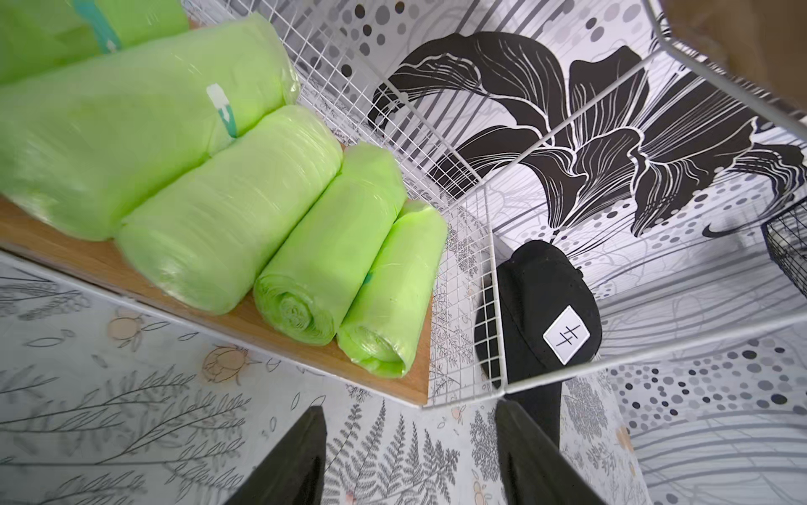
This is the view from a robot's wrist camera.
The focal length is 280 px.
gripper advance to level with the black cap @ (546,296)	215 millimetres.
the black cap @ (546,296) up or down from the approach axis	Down.
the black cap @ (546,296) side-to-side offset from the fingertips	Right 162 millimetres.
